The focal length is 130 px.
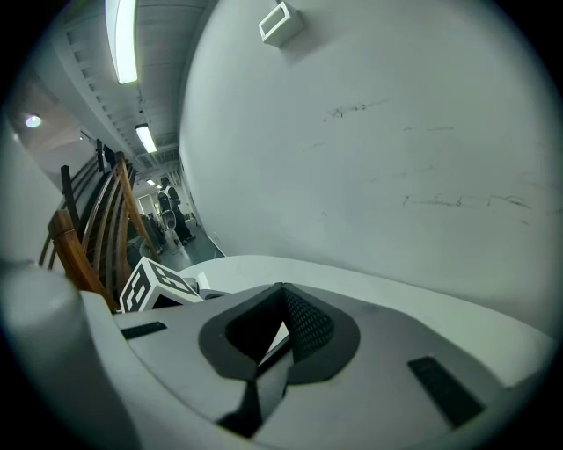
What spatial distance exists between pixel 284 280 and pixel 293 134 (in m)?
0.336

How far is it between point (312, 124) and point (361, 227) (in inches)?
8.70

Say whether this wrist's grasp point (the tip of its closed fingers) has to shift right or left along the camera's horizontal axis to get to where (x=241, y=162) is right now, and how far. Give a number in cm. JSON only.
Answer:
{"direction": "left", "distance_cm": 15.5}

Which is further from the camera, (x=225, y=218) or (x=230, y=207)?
(x=225, y=218)

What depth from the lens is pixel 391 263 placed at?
0.207m

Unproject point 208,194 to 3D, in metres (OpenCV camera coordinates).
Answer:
(-0.721, -0.274, 1.180)

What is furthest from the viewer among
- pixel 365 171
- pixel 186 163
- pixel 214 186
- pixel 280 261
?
pixel 186 163

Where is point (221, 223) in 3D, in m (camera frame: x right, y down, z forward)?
(-0.589, 0.007, 1.196)

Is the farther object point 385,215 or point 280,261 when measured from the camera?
point 280,261

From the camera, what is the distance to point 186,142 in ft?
4.648

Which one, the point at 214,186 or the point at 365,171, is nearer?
the point at 365,171

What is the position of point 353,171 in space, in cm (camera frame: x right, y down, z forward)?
(12.1, -8.9, 20.8)

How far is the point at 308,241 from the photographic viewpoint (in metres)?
0.365

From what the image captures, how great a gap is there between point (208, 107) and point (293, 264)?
2.879 feet

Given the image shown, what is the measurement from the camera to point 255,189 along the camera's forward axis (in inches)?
18.70

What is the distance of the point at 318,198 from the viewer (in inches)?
11.22

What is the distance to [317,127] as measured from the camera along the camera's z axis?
0.714 ft

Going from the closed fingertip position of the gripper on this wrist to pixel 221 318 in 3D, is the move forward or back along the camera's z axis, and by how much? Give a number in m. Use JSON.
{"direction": "back", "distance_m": 0.047}

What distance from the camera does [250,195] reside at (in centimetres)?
52.3

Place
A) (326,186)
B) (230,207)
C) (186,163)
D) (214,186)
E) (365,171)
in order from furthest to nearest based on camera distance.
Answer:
(186,163)
(214,186)
(230,207)
(326,186)
(365,171)

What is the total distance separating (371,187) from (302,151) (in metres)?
0.160

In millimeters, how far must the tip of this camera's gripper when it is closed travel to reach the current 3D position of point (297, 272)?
228

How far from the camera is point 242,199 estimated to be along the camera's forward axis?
0.601m

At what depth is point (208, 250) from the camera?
264.6cm

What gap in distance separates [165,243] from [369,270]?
4882 mm

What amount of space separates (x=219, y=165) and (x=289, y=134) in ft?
1.885

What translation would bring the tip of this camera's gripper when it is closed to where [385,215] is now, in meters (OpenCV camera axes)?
(0.179, -0.065, 0.086)
